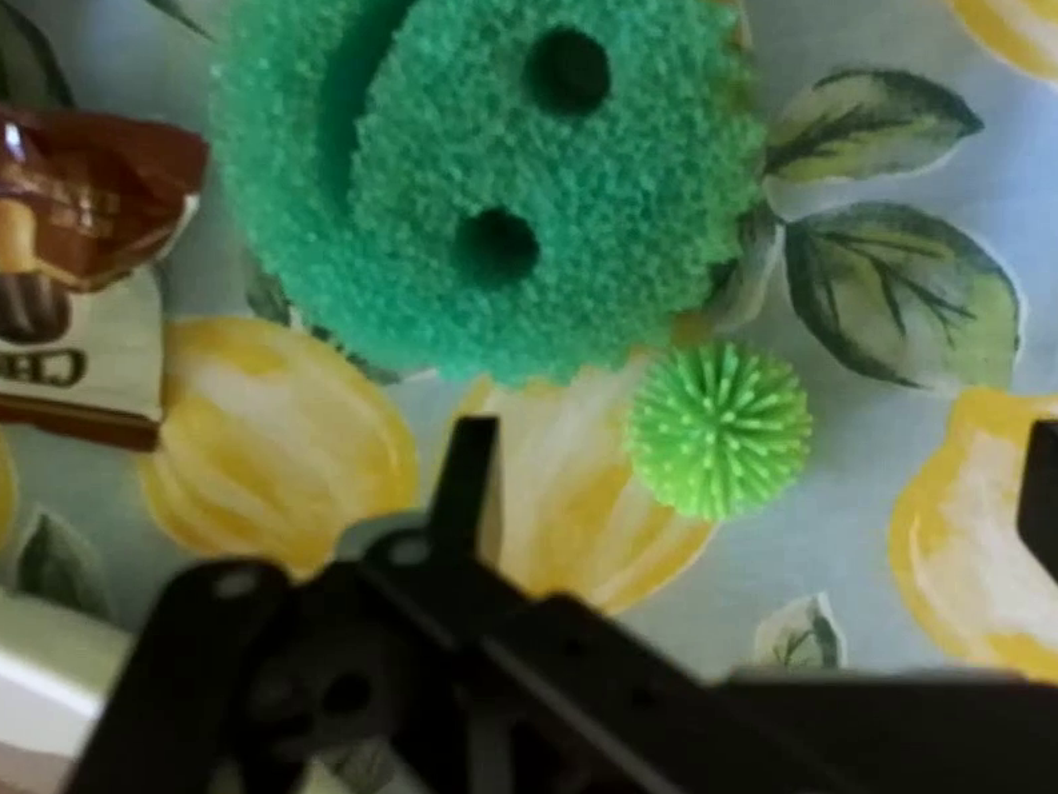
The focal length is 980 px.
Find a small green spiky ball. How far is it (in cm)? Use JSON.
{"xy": [721, 430], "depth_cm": 19.6}
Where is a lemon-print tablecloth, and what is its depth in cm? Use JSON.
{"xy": [1047, 206], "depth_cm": 20.0}
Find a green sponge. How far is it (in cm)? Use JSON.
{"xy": [454, 132], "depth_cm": 17.1}
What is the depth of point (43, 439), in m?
0.248
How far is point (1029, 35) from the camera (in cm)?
19.1
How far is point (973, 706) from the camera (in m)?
0.091
